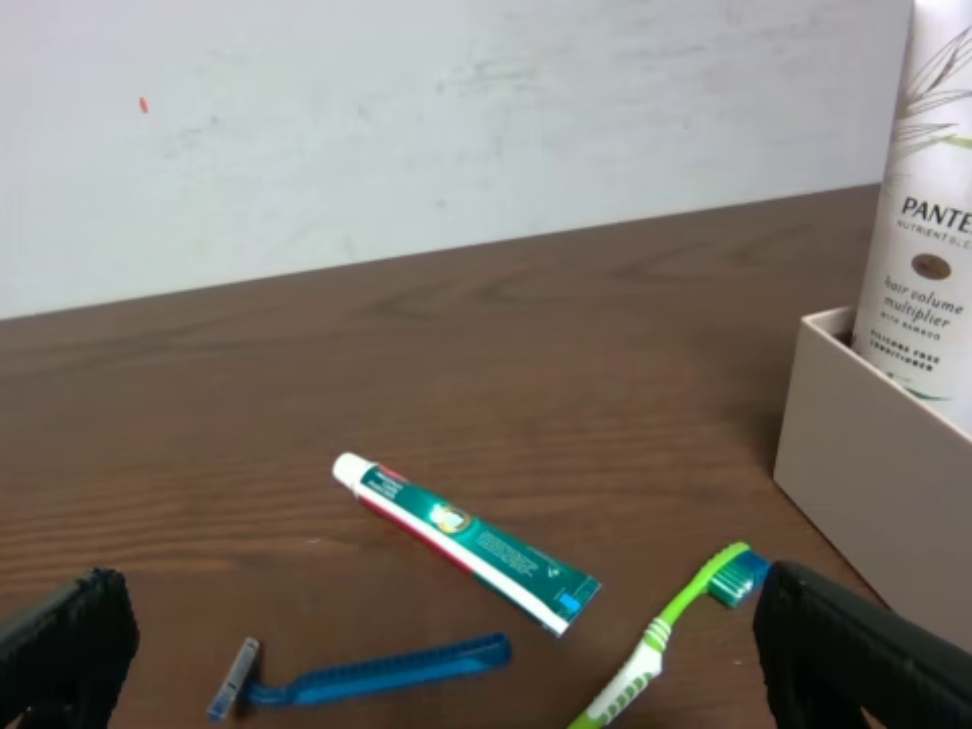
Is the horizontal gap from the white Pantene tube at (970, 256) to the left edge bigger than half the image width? Yes.
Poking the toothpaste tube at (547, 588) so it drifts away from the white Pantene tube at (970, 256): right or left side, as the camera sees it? Right.
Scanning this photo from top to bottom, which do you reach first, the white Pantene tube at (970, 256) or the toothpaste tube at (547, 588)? The white Pantene tube.
